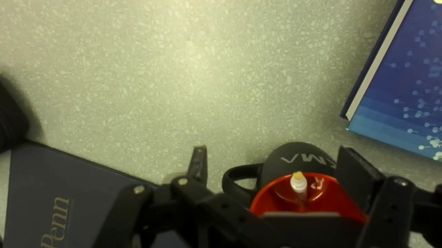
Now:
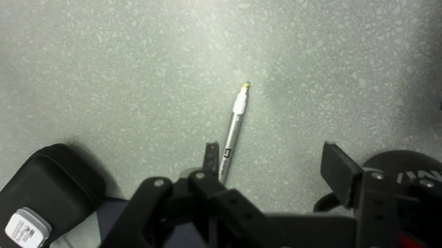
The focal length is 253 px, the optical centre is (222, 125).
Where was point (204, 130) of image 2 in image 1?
[146, 91]
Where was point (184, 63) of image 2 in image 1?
[141, 21]
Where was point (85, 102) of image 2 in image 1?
[27, 32]
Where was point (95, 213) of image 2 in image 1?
[9, 152]
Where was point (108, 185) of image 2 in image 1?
[32, 127]
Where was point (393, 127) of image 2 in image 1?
[304, 123]
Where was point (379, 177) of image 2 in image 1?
on the gripper
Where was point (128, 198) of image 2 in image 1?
[52, 146]
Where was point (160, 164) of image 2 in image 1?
[94, 116]
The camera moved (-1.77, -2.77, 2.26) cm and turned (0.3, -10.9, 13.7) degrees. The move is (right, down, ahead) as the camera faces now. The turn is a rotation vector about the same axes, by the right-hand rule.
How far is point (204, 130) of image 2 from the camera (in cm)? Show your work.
In image 1: (146, 91)
Lens distortion: small
Without the rotation = (146, 91) rotated by (-0.3, 10.9, -13.7) degrees = (190, 106)
Shift in y = 106 − 130 = -24 px
Pixels from centre = 106 − 125 = -19 px
Depth = (focal length × move down − pixels from centre × move ahead) ÷ shift = (253 × (-2.77) − (-19) × 2.26) ÷ (-24) = (-700.81 − (-42.94)) ÷ (-24) = -657.87 ÷ (-24) = 27.4 cm
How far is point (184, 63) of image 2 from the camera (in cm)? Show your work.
In image 1: (141, 21)
Lens distortion: small
Without the rotation = (141, 21) rotated by (-0.3, 10.9, -13.7) degrees = (171, 43)
Shift in y = 43 − 63 = -20 px
Pixels from centre = 43 − 125 = -82 px
Depth = (focal length × move down − pixels from centre × move ahead) ÷ shift = (253 × (-2.77) − (-82) × 2.26) ÷ (-20) = (-700.81 − (-185.32)) ÷ (-20) = -515.49 ÷ (-20) = 25.8 cm
